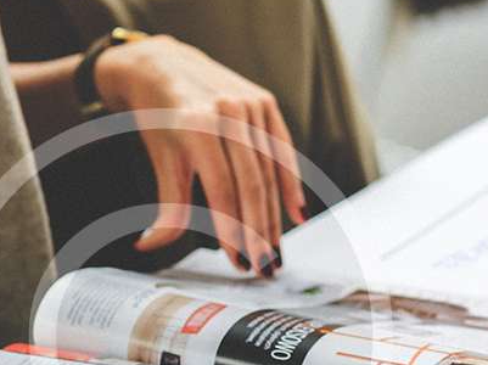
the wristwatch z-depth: 4.2 feet.
